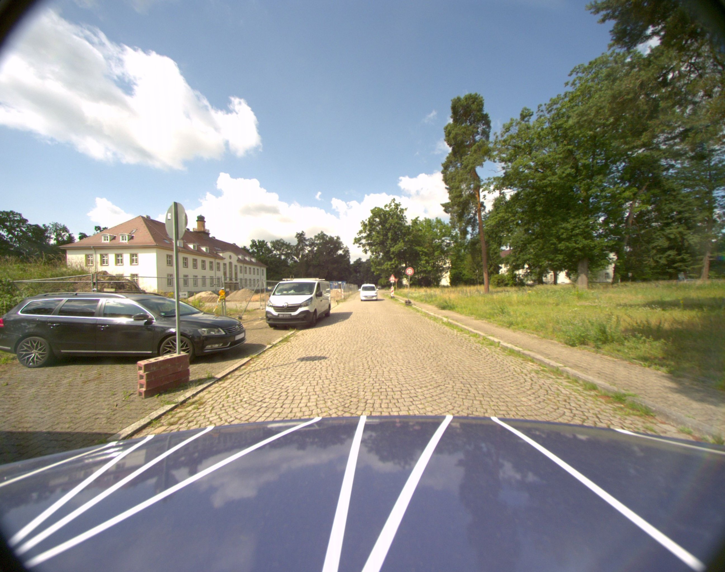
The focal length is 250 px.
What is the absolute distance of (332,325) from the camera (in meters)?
11.0

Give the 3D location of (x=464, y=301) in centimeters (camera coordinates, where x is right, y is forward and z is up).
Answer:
(738, 1870, -92)

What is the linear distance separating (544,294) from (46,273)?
30229 mm

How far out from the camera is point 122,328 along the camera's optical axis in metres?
5.07

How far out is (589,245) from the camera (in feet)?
99.1

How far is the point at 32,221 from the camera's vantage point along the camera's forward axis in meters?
56.9

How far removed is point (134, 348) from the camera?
200 inches

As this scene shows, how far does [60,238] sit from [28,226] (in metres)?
7.73

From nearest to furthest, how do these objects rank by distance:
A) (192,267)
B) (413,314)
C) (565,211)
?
(413,314) < (565,211) < (192,267)

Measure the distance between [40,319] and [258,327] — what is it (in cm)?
613

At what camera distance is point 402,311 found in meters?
15.6

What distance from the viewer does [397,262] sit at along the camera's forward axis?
47.4m

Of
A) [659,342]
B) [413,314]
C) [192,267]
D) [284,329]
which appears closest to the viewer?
[659,342]

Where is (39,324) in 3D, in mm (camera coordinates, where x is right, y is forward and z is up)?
(-6447, 5052, -714)

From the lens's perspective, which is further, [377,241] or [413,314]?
[377,241]

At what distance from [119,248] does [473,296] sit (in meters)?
59.2

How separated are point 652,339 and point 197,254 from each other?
220 feet

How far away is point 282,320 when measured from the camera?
9409 mm

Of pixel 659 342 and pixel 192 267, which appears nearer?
pixel 659 342

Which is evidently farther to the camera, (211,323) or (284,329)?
(284,329)

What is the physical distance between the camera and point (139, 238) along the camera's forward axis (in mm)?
46909

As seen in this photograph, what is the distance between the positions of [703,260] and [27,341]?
290ft

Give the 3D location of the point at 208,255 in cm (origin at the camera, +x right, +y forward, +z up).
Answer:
(-3693, 6038, 777)
